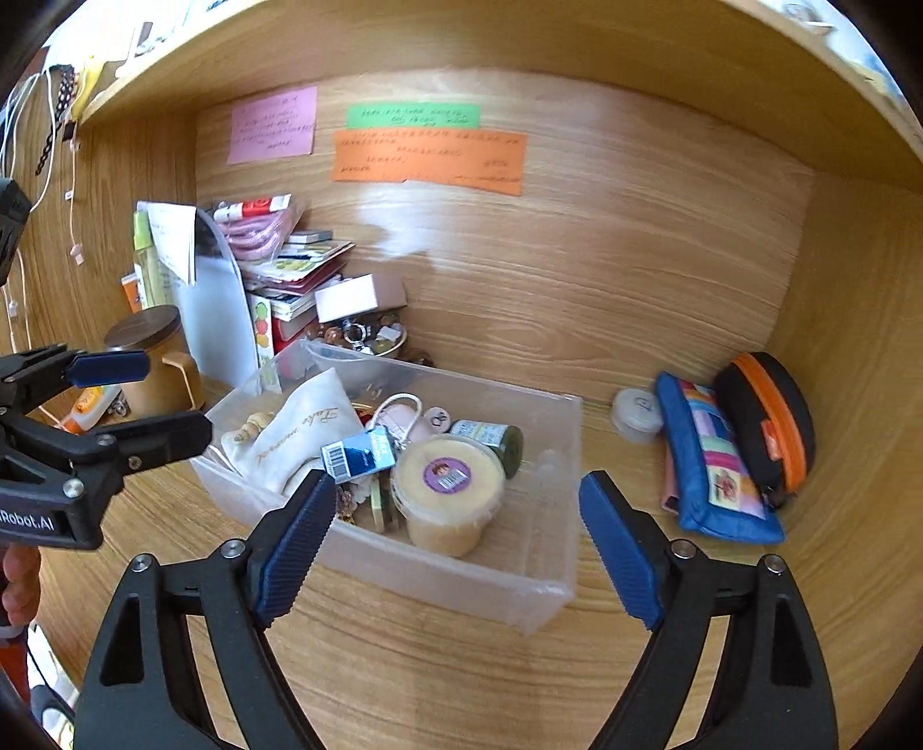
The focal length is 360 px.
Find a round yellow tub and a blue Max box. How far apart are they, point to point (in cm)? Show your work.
Round yellow tub: pixel (447, 491), depth ≈ 20.2 cm
Blue Max box: pixel (358, 453), depth ≈ 21.8 cm
Difference in the image plane ≈ 6.0 cm
Depth difference = 21.8 - 20.2 = 1.6 cm
Straight-line distance = √(difference in the image plane² + depth difference²) = √(6.0² + 1.6²) = 6.2 cm
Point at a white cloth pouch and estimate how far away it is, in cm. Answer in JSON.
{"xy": [300, 433], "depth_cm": 22.5}
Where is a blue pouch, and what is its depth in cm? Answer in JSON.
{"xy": [710, 462], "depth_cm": 23.5}
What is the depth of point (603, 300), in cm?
34.5
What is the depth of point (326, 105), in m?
0.29
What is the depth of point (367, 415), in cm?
29.9
